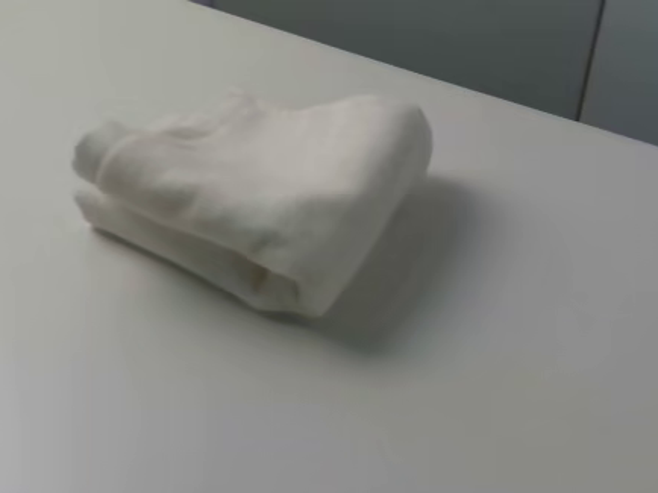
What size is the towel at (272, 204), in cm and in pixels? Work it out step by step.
Physical size ≈ 19.3 cm
Opposite edges: (77, 203), (395, 206)
Apparent size = √((395 - 77)² + (206 - 203)²) = 318 px
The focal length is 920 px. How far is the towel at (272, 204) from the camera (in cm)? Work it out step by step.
Distance = focal length · physical size / apparent size = 920 · 19.3 / 318 = 55.8 cm
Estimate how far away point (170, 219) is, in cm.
51.4
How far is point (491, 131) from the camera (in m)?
0.649
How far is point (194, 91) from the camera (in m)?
0.680
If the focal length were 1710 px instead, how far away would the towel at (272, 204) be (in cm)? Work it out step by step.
Distance = focal length · physical size / apparent size = 1710 · 19.3 / 318 = 103.8 cm
